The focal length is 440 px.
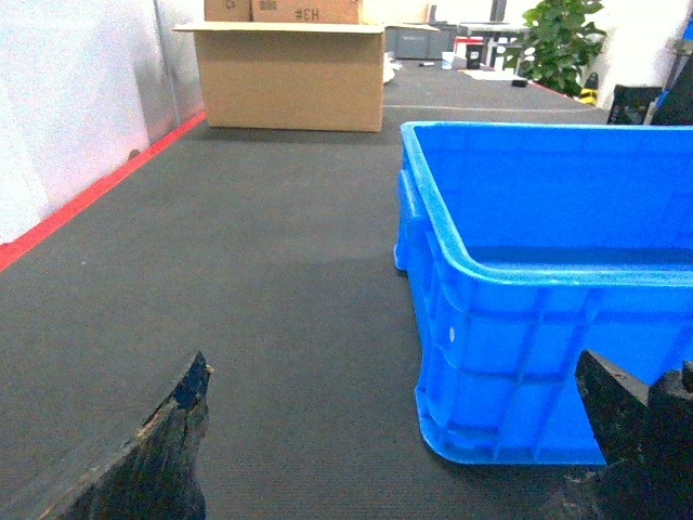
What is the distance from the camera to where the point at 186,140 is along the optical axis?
3.378 ft

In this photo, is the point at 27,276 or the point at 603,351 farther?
the point at 27,276

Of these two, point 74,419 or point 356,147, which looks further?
point 356,147

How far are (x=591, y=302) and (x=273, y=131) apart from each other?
0.995 meters

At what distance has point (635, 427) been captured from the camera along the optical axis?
3.22 inches

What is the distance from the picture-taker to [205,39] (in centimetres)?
101.0

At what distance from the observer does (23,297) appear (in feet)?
1.606

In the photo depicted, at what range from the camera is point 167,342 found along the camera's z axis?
1.396ft

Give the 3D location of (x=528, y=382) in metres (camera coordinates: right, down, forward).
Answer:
(0.107, 0.070, 0.272)

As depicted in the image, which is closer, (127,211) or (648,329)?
(648,329)

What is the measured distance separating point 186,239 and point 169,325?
0.197 metres

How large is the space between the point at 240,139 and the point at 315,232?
1.740 ft

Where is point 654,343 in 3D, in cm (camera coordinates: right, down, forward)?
(17.4, 4.3, 25.4)

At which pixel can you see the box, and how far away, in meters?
[520, 359], 0.261 meters

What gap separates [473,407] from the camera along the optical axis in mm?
291

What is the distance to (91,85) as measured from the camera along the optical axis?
0.803 metres

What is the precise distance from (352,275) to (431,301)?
8.97 inches

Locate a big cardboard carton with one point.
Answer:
[293, 76]

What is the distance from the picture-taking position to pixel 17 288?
0.505 m
